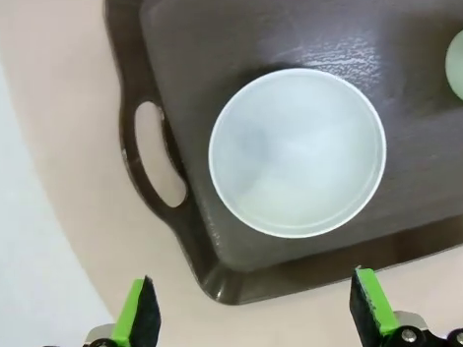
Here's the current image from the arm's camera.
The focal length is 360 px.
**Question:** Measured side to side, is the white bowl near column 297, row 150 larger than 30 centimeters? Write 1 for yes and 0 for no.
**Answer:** 0

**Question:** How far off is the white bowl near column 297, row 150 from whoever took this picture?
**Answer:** approximately 26.7 centimeters

